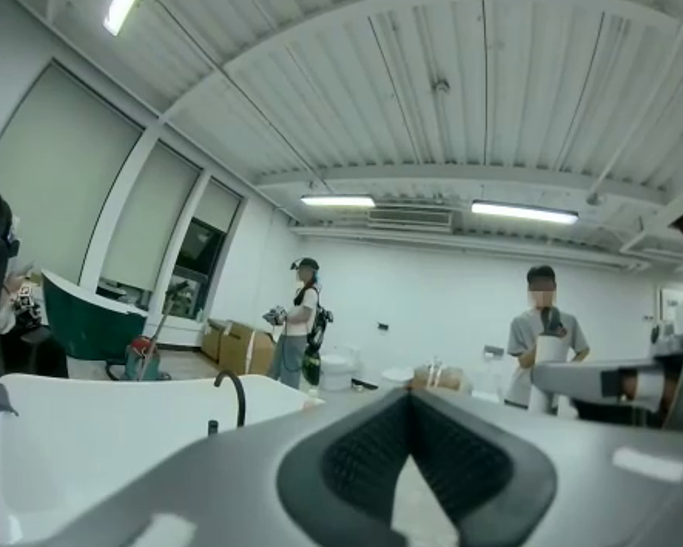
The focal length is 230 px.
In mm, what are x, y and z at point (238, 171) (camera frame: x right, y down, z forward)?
(-1488, -1396, 3117)

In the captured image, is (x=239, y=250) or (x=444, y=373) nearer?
(x=444, y=373)

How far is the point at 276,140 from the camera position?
2507mm

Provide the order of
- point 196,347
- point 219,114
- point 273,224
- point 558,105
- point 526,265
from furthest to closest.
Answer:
1. point 273,224
2. point 196,347
3. point 526,265
4. point 219,114
5. point 558,105

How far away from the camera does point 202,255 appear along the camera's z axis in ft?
11.03

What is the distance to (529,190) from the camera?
187.3 centimetres

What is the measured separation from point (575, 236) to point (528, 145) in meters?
1.84

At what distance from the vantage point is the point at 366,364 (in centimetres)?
339.7

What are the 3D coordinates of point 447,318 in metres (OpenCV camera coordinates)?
(1.478, 0.647, 3.004)

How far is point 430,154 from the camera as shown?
6.613 feet

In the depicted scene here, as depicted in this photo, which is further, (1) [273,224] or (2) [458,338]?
(1) [273,224]

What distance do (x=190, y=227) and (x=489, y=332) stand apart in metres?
4.38

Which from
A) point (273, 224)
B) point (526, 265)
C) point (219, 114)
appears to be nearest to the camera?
point (219, 114)

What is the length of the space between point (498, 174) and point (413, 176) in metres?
0.83

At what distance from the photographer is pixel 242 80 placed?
5.628 ft

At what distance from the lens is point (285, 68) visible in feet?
4.97

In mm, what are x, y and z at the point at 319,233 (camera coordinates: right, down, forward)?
(-384, -694, 4075)

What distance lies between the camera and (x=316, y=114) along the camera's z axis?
6.445ft

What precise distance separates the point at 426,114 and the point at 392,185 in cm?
117.0

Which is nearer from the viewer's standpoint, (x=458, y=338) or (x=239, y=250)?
(x=458, y=338)

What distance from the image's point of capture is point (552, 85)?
853mm

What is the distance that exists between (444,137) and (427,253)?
1.95 meters

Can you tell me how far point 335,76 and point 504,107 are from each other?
4.284 ft
